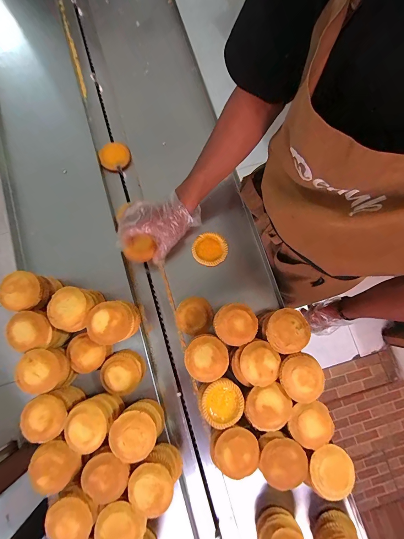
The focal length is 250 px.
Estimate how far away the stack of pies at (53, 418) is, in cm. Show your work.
Edges: (72, 385), (31, 443)
True size ≈ 12.4 cm
Apparent size = √((72 − 31)² + (443 − 385)²) = 71 px
Depth = focal length × true size / apparent size = 250 × 12.4 / 71 = 43.7 cm
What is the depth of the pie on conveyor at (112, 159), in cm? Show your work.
Edges: (98, 157), (131, 157)
True size ≈ 7.8 cm
Apparent size = 131 − 98 = 33 px
Depth = focal length × true size / apparent size = 250 × 7.8 / 33 = 59.1 cm
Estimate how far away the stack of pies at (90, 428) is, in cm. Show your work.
Edges: (106, 393), (73, 450)
True size ≈ 11.5 cm
Apparent size = √((106 − 73)² + (450 − 393)²) = 66 px
Depth = focal length × true size / apparent size = 250 × 11.5 / 66 = 43.6 cm
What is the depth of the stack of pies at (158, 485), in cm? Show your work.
Edges: (178, 450), (131, 504)
True size ≈ 12.1 cm
Apparent size = √((178 − 131)² + (504 − 450)²) = 72 px
Depth = focal length × true size / apparent size = 250 × 12.1 / 72 = 42.0 cm
